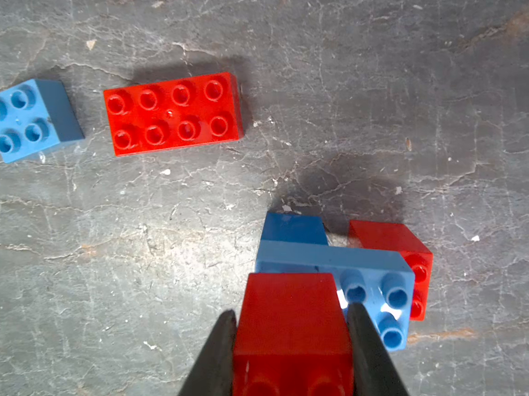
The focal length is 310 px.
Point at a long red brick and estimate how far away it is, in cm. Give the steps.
Position in the image: (176, 113)
Edge pixels: (109, 124), (239, 105)
Size in the image = √((239 − 109)² + (124 − 105)²) = 131 px
Physical size ≈ 6.6 cm
Distance from the camera = focal length × physical size / size in the image = 310 × 6.6 / 131 = 15.6 cm
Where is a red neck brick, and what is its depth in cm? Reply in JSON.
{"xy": [289, 351], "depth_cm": 7.2}
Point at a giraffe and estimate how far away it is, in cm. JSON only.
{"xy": [331, 262], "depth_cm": 12.7}
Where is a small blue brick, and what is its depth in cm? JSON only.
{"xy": [21, 118], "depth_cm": 15.5}
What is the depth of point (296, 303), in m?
0.087
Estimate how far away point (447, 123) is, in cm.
17.1
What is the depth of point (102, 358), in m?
0.193
